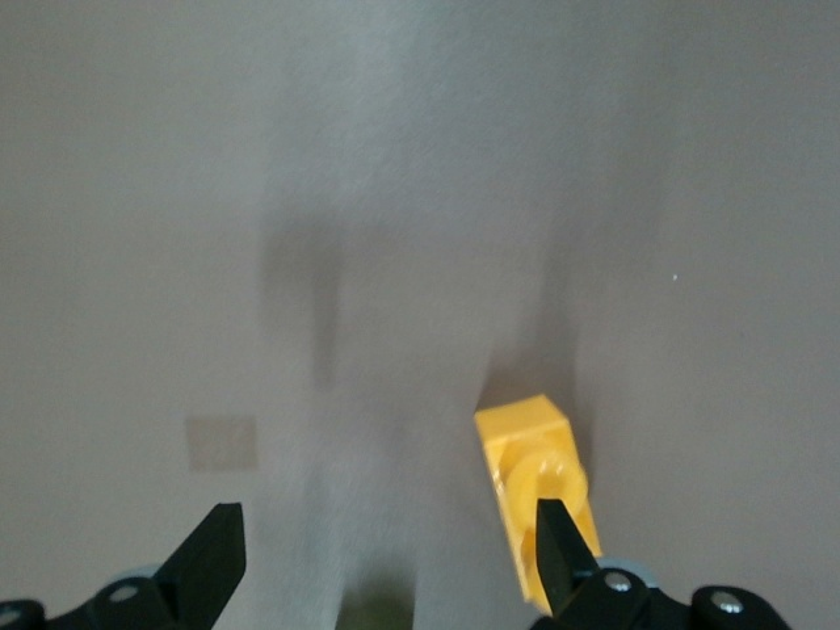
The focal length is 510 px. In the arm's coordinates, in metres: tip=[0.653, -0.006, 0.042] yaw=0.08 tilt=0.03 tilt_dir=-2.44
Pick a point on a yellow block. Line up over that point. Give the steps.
Yellow block: at (532, 458)
Going straight down, the gripper lands at: (402, 458)
Offset right in the picture ≈ 0.047 m
Offset up in the picture ≈ 0.013 m
Picture right, in the arm's axes = (cos(yaw), sin(yaw)) = (cos(0.08), sin(0.08)) = (0.997, 0.080)
Picture up, in the arm's axes = (-sin(yaw), cos(yaw)) = (-0.080, 0.997)
Move = offset right · picture right + offset up · picture up = 0.047 · (0.997, 0.080) + 0.013 · (-0.080, 0.997) = (0.046, 0.017) m
New position = tip + move = (0.653, -0.006) + (0.046, 0.017) = (0.699, 0.011) m
Distance to move = √(0.046² + 0.017²) = 0.049 m
Lined up before the move (within 0.02 m)? 0.049 ≥ 0.02, so no
